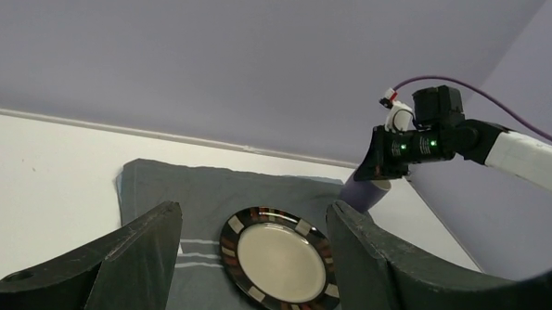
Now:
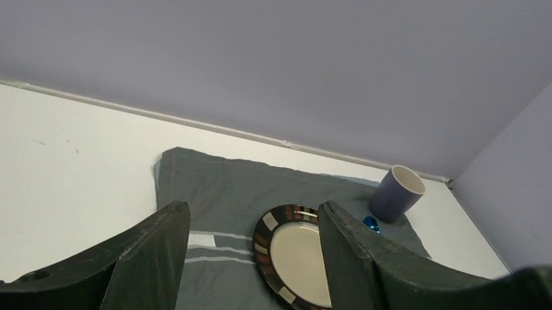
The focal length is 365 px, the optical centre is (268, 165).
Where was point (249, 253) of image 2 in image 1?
[216, 257]
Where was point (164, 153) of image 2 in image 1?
[125, 165]
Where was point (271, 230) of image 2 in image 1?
[237, 233]
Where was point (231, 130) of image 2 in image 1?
[192, 139]
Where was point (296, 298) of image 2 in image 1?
[265, 296]
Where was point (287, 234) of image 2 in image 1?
[253, 235]
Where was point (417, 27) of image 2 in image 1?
[364, 29]
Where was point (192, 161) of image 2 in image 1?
[154, 171]
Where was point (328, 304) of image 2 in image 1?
[298, 300]
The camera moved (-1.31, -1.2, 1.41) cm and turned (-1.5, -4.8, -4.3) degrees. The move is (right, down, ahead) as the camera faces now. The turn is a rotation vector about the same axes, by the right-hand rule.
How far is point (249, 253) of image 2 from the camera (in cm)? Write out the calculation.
Same point in image 1: (216, 257)
Lens distortion: small
With the camera's turn undone = (216, 257) rotated by (1.5, 4.8, 4.3) degrees = (241, 243)
Shift in y = 243 − 253 = -10 px
Pixels from centre = 243 − 165 = 78 px
Depth = (focal length × move down − pixels from centre × move ahead) ÷ shift = (365 × (-1.2) − 78 × 1.41) ÷ (-10) = (-438 − 109.98) ÷ (-10) = -547.98 ÷ (-10) = 54.8 cm
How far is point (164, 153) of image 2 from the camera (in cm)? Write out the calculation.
Same point in image 1: (125, 165)
Lens distortion: small
With the camera's turn undone = (125, 165) rotated by (1.5, 4.8, 4.3) degrees = (160, 146)
Shift in y = 146 − 153 = -7 px, too small to triangulate
Depth ≈ 65.1 cm
